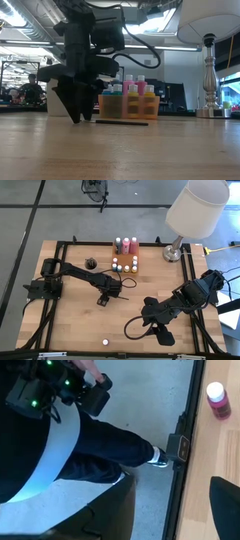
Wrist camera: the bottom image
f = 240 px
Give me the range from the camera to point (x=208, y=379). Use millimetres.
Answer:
about 479 millimetres
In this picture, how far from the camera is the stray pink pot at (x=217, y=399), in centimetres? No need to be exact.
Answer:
about 37 centimetres
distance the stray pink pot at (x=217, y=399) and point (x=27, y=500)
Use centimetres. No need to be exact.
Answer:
about 175 centimetres
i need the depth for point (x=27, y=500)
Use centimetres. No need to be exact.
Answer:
about 185 centimetres
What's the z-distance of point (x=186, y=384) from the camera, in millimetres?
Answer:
about 1422 millimetres
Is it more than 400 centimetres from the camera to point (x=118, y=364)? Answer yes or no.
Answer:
no
